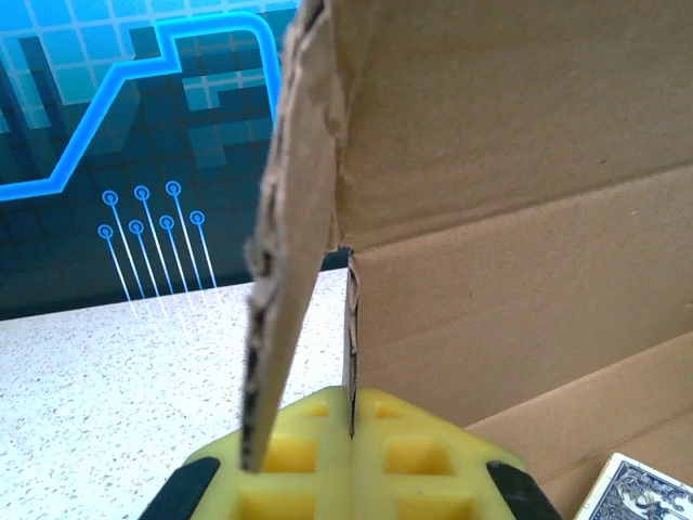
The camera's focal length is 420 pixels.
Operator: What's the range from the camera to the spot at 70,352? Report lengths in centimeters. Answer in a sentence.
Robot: The camera is separated from the spot at 70,352 by 42.2 centimeters.
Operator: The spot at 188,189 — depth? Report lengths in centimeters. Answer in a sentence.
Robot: Relative to the camera, the spot at 188,189 sits at a depth of 49.4 centimeters.
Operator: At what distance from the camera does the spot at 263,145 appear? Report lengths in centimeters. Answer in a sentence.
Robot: The spot at 263,145 lies at roughly 48.5 centimeters from the camera.
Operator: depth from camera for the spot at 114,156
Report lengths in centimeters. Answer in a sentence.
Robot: The camera's distance to the spot at 114,156 comes out to 47.3 centimeters.
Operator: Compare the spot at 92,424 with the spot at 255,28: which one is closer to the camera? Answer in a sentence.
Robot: Of the spot at 92,424 and the spot at 255,28, the camera is closer to the spot at 92,424.
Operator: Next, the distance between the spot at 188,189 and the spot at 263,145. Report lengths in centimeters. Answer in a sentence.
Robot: The Euclidean distance from the spot at 188,189 to the spot at 263,145 measures 10.2 centimeters.
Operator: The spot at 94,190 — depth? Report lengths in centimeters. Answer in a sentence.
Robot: From where the picture was taken, the spot at 94,190 is about 48.3 centimeters away.
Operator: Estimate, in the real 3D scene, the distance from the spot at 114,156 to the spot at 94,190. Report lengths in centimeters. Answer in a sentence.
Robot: The spot at 114,156 and the spot at 94,190 are 4.7 centimeters apart.
